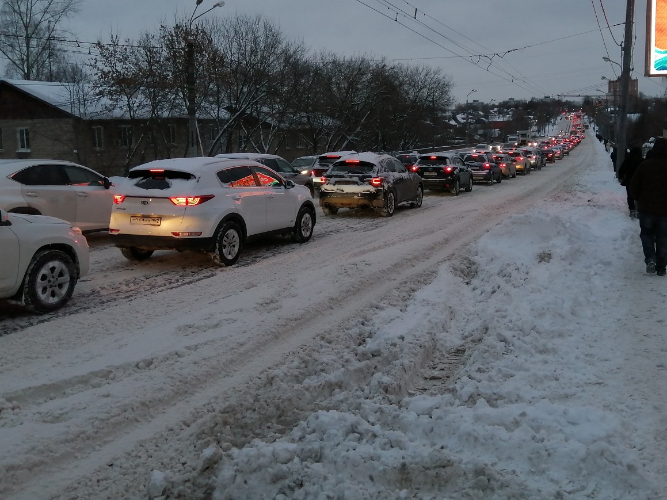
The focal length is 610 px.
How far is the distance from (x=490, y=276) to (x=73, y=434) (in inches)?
240

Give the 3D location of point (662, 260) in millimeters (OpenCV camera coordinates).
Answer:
(4636, 154, 8608)

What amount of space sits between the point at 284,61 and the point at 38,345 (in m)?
35.5

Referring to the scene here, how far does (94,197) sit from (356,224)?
20.2 ft

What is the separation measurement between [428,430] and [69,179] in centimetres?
944

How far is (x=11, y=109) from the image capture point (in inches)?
1579

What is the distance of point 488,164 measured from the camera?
30557 millimetres

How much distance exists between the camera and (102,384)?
16.6 feet

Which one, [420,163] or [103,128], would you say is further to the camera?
[103,128]

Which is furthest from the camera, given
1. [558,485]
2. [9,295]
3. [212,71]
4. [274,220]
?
[212,71]

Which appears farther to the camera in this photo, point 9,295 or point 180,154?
point 180,154

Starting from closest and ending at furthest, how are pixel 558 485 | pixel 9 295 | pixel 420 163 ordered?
pixel 558 485 < pixel 9 295 < pixel 420 163

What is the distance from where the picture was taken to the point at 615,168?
30.5m

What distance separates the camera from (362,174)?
634 inches

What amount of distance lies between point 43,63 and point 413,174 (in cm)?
4842

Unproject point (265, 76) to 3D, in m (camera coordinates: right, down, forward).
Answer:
(-4.00, -10.16, 35.71)

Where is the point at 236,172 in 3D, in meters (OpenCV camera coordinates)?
(-1.65, -1.31, 10.40)

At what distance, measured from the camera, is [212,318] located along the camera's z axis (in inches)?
268

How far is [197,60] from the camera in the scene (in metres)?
29.6

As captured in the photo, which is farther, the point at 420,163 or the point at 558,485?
the point at 420,163

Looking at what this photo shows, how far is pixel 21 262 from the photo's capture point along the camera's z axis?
21.9 feet

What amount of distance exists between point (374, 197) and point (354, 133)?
1476 inches

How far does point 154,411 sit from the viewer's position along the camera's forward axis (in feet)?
15.4
